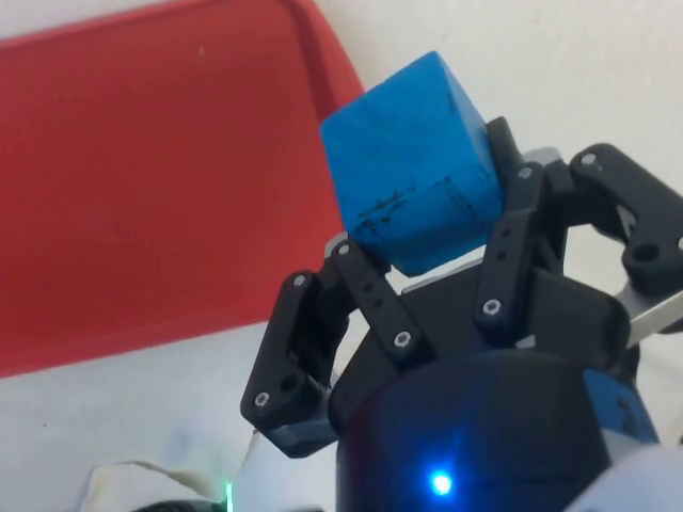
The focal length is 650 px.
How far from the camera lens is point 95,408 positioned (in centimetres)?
59.3

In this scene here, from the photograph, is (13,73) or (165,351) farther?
(165,351)

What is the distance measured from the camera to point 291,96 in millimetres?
387

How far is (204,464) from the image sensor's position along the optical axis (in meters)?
0.643

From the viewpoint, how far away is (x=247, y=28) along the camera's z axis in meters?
0.354

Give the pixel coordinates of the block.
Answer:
[413, 162]

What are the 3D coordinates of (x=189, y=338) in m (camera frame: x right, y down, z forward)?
(-0.124, 0.057, 0.522)

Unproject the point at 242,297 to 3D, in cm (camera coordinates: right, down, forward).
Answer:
(-7.9, 2.3, 50.8)

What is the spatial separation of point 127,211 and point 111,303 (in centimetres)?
9.4

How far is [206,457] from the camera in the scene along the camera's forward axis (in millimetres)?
635

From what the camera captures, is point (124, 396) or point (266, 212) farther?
point (124, 396)

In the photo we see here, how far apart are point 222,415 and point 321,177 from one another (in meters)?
0.277

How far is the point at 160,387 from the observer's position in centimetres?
58.2

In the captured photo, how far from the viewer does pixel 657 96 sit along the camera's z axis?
427 mm

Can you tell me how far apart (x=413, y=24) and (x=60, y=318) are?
13.23 inches

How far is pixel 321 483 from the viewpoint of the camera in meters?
0.576

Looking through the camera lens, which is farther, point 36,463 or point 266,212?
point 36,463

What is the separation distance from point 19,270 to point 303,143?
221 mm
